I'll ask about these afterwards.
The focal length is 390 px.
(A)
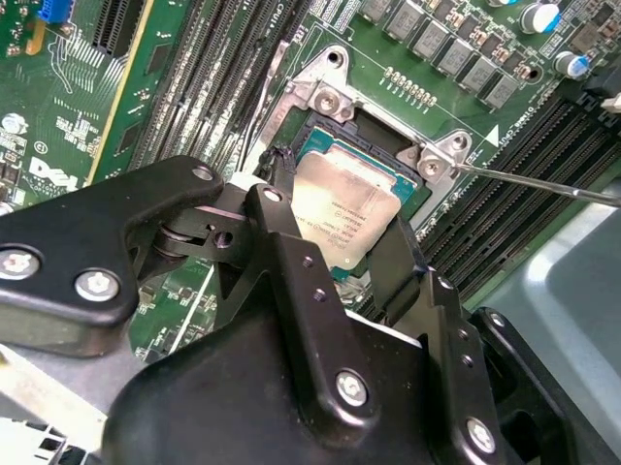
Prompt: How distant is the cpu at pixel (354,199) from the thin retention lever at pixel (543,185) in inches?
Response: 2.6 in

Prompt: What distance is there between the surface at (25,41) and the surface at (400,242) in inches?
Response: 5.6 in

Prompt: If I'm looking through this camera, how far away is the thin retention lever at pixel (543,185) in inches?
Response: 4.2 in

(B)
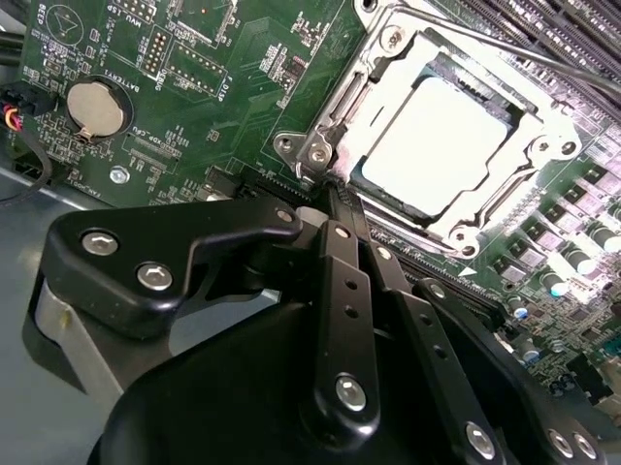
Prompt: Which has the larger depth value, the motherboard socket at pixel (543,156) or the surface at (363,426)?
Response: The motherboard socket at pixel (543,156)

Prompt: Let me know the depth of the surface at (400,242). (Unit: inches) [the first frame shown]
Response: 5.7 in

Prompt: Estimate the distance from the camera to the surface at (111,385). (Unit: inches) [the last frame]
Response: 2.5 in

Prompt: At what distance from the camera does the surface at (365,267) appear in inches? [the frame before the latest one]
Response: 6.9 in

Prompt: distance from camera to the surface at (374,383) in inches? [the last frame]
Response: 2.7 in

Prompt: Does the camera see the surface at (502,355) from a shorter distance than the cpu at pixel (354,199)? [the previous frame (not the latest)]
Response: Yes

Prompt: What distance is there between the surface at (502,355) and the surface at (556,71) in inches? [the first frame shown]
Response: 3.9 in

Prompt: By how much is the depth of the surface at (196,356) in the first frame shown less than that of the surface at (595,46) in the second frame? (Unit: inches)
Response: 2.6 in

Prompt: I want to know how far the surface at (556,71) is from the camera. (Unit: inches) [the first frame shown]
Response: 5.2 in

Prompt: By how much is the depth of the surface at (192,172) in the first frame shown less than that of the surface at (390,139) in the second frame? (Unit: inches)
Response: 1.4 in

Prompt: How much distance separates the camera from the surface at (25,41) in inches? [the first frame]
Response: 4.7 in

